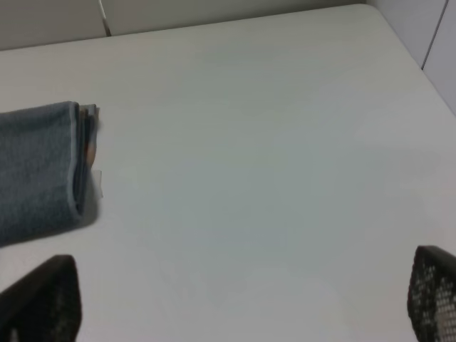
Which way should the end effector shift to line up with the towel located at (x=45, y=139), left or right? left
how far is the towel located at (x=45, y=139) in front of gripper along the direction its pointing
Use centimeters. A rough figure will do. approx. 38 cm
